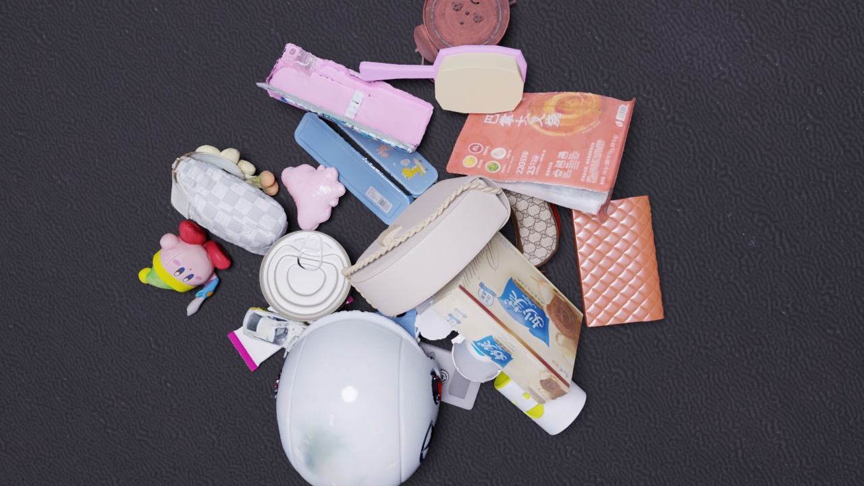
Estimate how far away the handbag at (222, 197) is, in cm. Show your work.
Opposite edges: (172, 164), (285, 231)
Physical size: about 19.1 cm
Size in pixels = sqrt((285 - 172)^2 + (231 - 164)^2) = 131 px
Focal length: about 620 px
Depth = focal length * physical size / size in pixels = 620 * 19.1 / 131 = 90.4 cm
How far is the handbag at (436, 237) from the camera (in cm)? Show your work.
Opposite edges: (366, 301), (493, 182)
Physical size: about 22.7 cm
Size in pixels = sqrt((493 - 366)^2 + (301 - 182)^2) = 174 px
Depth = focal length * physical size / size in pixels = 620 * 22.7 / 174 = 80.9 cm
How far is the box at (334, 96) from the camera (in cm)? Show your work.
Opposite edges: (273, 66), (425, 130)
Physical size: about 22.7 cm
Size in pixels = sqrt((425 - 273)^2 + (130 - 66)^2) = 165 px
Depth = focal length * physical size / size in pixels = 620 * 22.7 / 165 = 85.3 cm
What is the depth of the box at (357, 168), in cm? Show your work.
Opposite edges: (306, 113), (409, 204)
Physical size: about 20.2 cm
Size in pixels = sqrt((409 - 306)^2 + (204 - 113)^2) = 137 px
Depth = focal length * physical size / size in pixels = 620 * 20.2 / 137 = 91.4 cm
